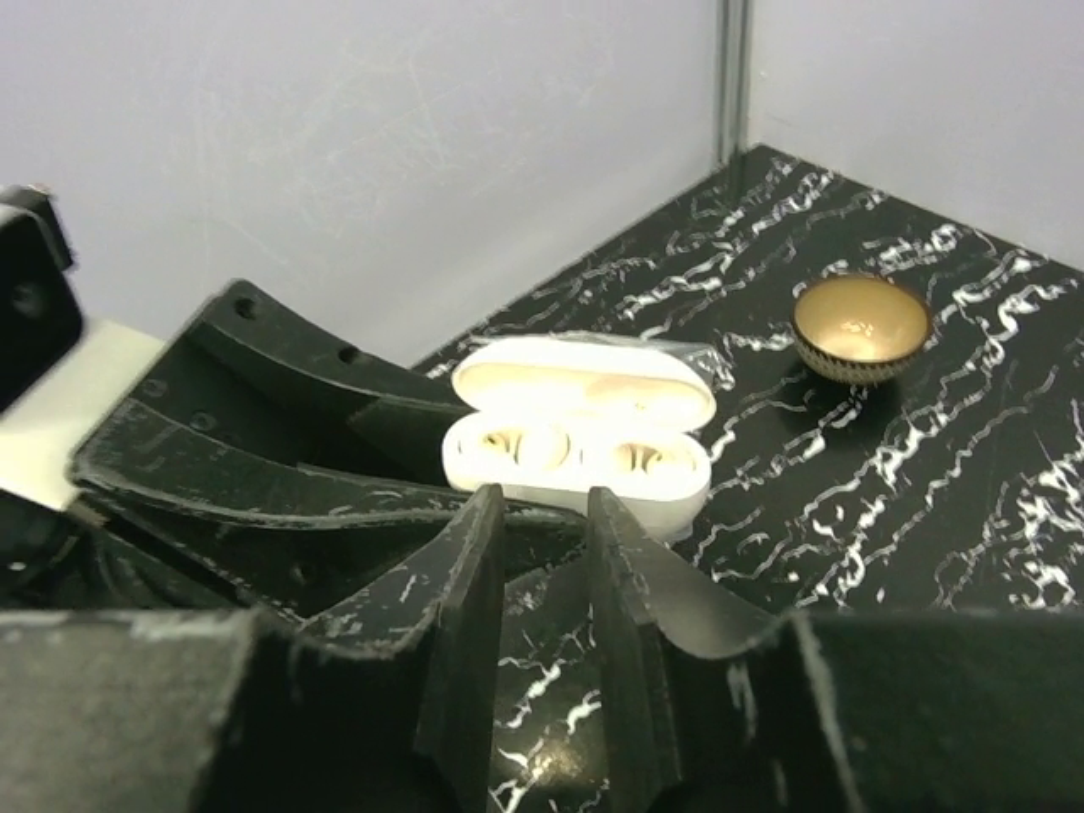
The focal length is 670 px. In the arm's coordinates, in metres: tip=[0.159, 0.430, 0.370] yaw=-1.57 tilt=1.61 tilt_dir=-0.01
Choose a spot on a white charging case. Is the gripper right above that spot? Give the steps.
White charging case: pixel (588, 415)
Going straight down, the gripper lands at: (551, 530)
Offset right in the image ≈ 0.011 m
Offset up in the image ≈ 0.025 m
Image right, in the arm's axes = (cos(yaw), sin(yaw)) = (cos(-1.57), sin(-1.57)) = (0.001, -1.000)
Image up, in the arm's axes = (-sin(yaw), cos(yaw)) = (1.000, 0.001)
Move = offset right × image right + offset up × image up = 0.011 × (0.001, -1.000) + 0.025 × (1.000, 0.001) = (0.025, -0.011) m
New position = tip + move = (0.159, 0.430) + (0.025, -0.011) = (0.184, 0.419) m
Length of the move = √(0.025² + (-0.011)²) = 0.027 m
Lined up (within 0.02 m)? 0.027 ≥ 0.02, so no
